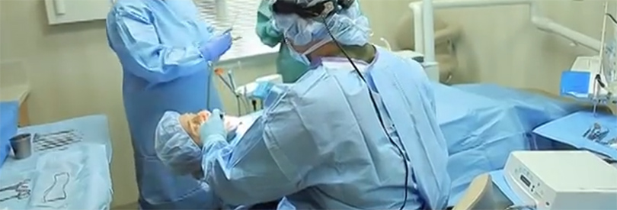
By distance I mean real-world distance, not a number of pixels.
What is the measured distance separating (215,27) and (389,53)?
5.52 ft

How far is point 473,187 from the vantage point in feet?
4.19

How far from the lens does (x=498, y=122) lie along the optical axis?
87.4 inches

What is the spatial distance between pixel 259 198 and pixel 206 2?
5.93ft

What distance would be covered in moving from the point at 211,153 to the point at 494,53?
1883 millimetres

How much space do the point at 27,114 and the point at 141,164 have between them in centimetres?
74

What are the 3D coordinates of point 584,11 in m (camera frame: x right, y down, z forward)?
(1.05, -0.35, 2.43)

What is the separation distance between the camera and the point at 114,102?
3.02 meters

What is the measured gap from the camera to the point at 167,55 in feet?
7.45

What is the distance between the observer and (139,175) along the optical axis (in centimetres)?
252

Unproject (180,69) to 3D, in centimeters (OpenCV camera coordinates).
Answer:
(-46, -13, 229)

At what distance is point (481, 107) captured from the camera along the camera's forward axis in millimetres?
2270

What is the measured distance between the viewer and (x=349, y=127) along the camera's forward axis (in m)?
1.41

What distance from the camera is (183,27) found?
2.43 metres

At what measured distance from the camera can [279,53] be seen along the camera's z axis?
2910 mm

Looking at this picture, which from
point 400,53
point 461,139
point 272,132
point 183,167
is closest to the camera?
point 272,132

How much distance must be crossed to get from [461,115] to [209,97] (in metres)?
0.98

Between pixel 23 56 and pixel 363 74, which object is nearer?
pixel 363 74

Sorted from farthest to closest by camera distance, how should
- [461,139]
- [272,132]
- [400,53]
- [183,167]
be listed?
1. [400,53]
2. [461,139]
3. [183,167]
4. [272,132]

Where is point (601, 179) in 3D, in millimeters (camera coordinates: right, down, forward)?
(646, 163, 1417)

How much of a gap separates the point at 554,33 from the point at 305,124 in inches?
63.4

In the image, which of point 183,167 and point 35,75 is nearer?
point 183,167
